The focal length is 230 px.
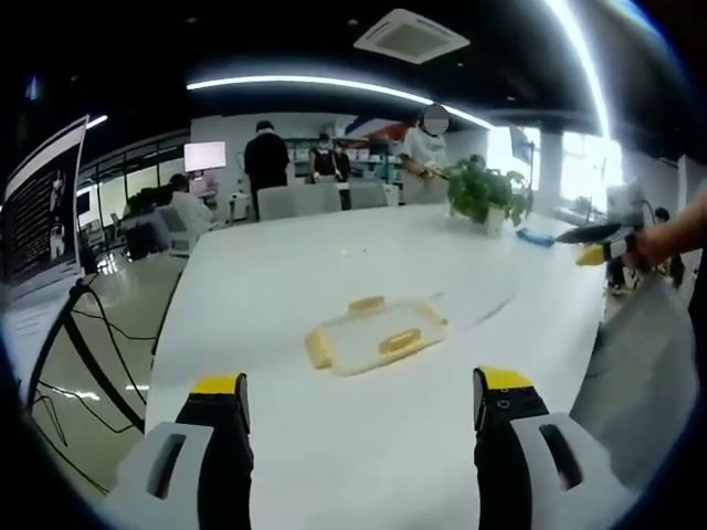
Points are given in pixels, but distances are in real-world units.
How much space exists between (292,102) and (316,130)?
3.112 ft

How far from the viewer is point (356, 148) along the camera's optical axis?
5194 millimetres

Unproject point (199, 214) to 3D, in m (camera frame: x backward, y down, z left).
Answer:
(-1.727, -0.457, 1.470)

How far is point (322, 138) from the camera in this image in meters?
4.07

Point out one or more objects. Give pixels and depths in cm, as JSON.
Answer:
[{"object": "white counter", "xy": [331, 275], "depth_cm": 50.6}, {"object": "food container", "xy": [376, 335], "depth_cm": 32.4}]

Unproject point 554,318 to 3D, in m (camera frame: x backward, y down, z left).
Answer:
(-0.325, 0.102, -0.369)

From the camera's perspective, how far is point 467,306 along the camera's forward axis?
0.39 metres

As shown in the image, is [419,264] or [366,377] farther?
[419,264]

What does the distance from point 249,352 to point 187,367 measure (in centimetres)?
10.0

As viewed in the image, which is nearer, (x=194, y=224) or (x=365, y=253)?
(x=365, y=253)

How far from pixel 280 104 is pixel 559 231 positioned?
5.29 m

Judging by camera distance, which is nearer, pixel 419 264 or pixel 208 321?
pixel 208 321

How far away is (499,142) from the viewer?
434.5 centimetres

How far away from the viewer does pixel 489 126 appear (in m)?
4.36

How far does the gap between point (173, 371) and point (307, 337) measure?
21.0cm

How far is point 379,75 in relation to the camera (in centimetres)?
289.6

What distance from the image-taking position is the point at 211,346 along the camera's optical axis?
0.28 metres

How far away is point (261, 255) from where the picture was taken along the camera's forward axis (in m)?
0.62
